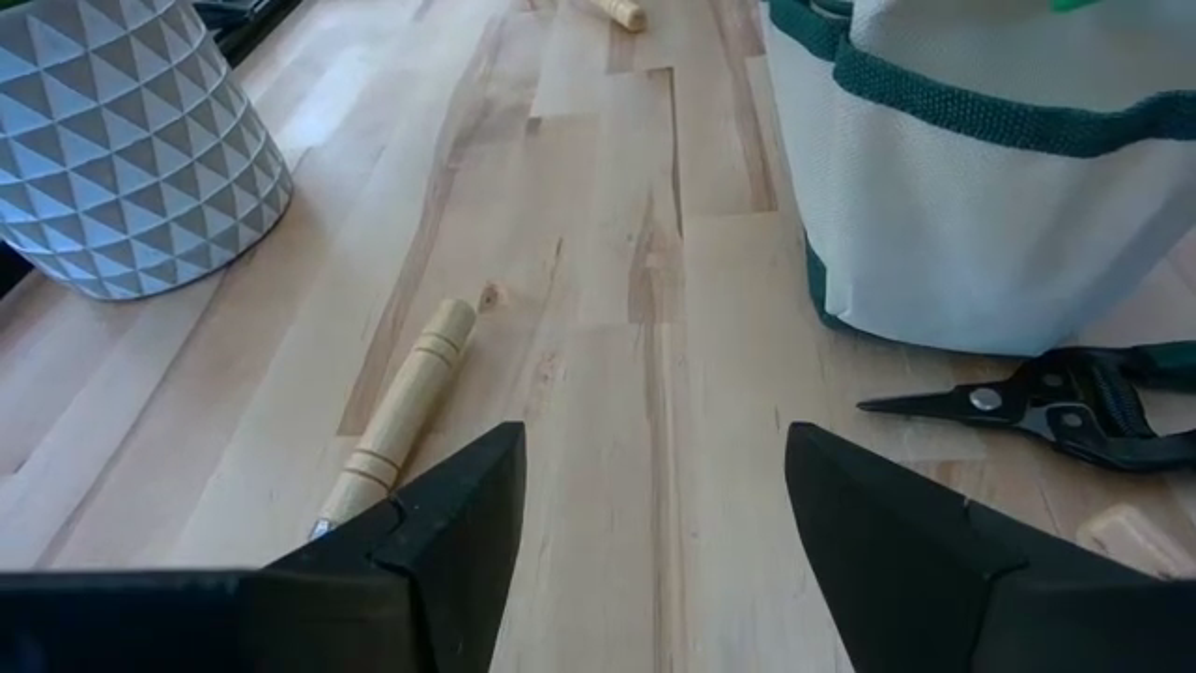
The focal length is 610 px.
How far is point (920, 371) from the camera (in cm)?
20.5
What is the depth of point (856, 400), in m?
0.201
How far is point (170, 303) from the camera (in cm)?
29.5
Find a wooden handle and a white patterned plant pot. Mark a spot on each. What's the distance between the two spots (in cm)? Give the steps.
Wooden handle: at (370, 468), depth ~ 19.5 cm
White patterned plant pot: at (146, 178), depth ~ 26.6 cm
Gap in the image plane ~ 17.1 cm
Depth gap = 26.6 - 19.5 = 7.1 cm
Distance = sqrt(gap in the image plane**2 + depth gap**2) = sqrt(17.1**2 + 7.1**2) = 18.5 cm
